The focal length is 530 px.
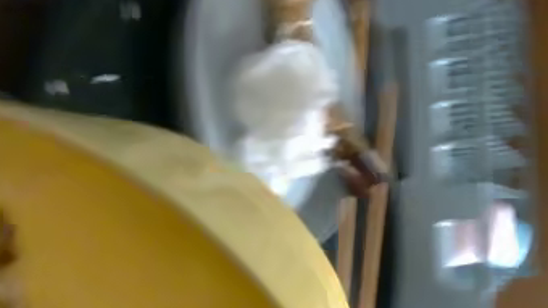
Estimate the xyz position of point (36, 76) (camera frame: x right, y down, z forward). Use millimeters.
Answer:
(-82, -26, 203)

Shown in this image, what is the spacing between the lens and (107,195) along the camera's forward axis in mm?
131

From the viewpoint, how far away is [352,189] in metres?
0.368

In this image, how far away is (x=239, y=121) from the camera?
0.917ft

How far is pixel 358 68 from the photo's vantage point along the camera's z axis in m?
0.411

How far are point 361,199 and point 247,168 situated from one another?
17.8 cm

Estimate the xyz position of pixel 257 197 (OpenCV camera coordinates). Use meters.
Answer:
(-0.003, 0.009, 0.109)

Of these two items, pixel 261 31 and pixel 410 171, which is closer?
pixel 261 31

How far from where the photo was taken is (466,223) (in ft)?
1.490

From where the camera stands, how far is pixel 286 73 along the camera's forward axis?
274 mm

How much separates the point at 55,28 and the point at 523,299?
93.8 centimetres

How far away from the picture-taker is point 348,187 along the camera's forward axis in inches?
14.46

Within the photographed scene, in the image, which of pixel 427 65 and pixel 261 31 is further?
pixel 427 65

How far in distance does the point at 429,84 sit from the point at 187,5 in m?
0.293

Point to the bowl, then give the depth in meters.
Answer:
(173,270), 0.136 meters

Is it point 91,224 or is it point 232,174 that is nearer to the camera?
point 232,174

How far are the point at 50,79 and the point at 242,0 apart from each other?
0.134 m

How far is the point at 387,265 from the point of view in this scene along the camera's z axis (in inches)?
18.19
